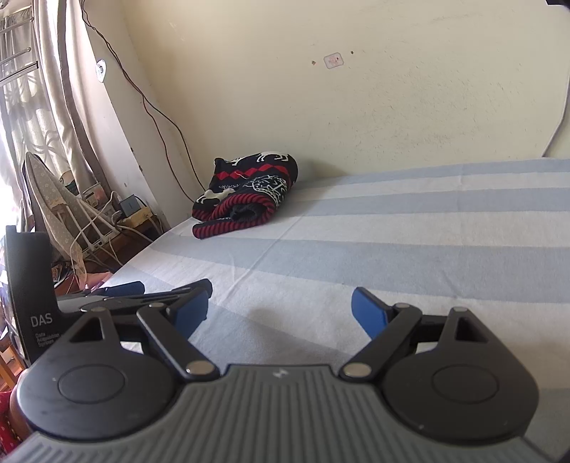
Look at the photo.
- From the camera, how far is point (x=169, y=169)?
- Maybe 81.9 cm.
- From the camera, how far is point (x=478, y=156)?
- Maybe 33.1 cm.
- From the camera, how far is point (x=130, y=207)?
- Maybe 83.8 cm.
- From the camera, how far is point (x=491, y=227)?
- Maybe 18.5 cm.
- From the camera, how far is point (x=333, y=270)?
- Maybe 22.3 cm.
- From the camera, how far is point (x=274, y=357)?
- Maybe 16.0 cm.
